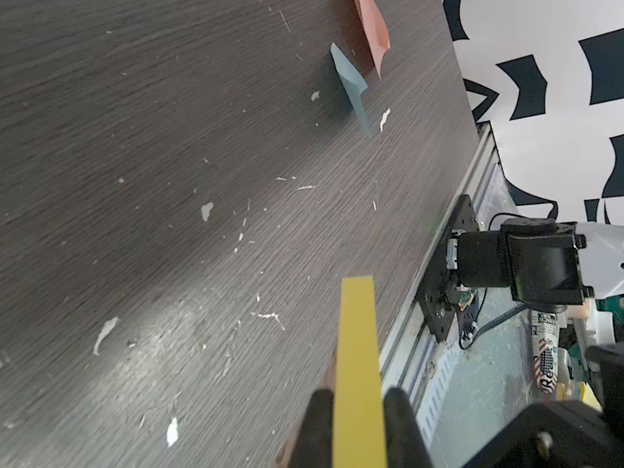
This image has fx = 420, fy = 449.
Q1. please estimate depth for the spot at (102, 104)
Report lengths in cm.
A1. The distance between the lens and the spot at (102, 104) is 19.8 cm.

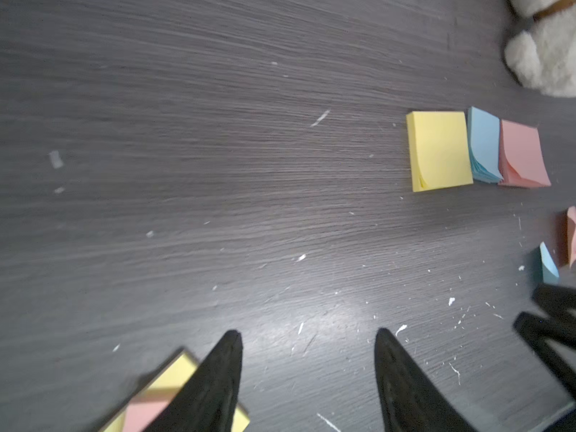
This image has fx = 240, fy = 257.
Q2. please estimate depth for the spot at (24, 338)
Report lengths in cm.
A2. The distance between the lens and the spot at (24, 338) is 15.3 cm.

